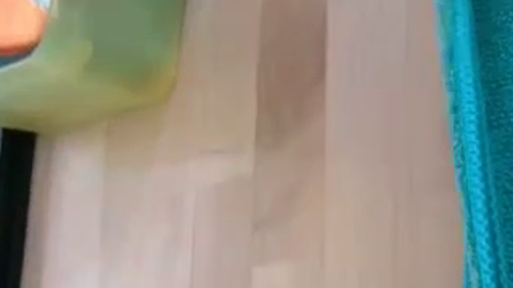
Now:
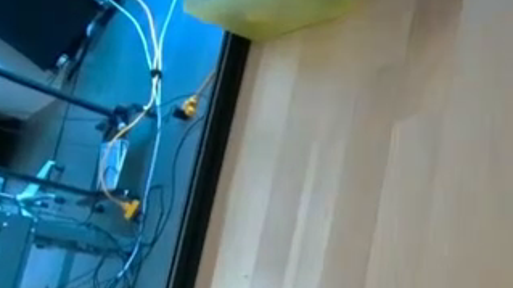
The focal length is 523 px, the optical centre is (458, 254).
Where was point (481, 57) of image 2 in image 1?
[363, 169]
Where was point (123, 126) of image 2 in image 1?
out of view
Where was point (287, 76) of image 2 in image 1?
[92, 185]
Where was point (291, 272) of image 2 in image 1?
out of view
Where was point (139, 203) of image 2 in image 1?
out of view
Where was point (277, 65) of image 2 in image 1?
[76, 168]
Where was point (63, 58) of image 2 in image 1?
out of view
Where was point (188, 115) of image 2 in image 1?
hidden
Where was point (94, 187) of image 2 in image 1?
out of view
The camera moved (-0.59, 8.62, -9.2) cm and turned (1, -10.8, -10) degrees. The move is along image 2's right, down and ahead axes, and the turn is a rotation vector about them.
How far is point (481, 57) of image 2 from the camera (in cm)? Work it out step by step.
Same point in image 1: (363, 169)
Lens distortion: small
Without the rotation = (363, 169) rotated by (-1, 10.8, 10) degrees = (477, 173)
Parallax in y = 173 - 57 = 116 px
Pixels from centre = 173 - 254 = -81 px
Depth = (focal length * move down - pixels from centre * move ahead) / parallax = (523 * 8.62 - (-81) * (-9.2)) / 116 = (4508.26 - 745.2) / 116 = 3763.06 / 116 = 32.4 cm
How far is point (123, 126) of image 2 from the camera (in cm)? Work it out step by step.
Same point in image 1: out of view, so can't triangulate
Depth ~ 289.4 cm
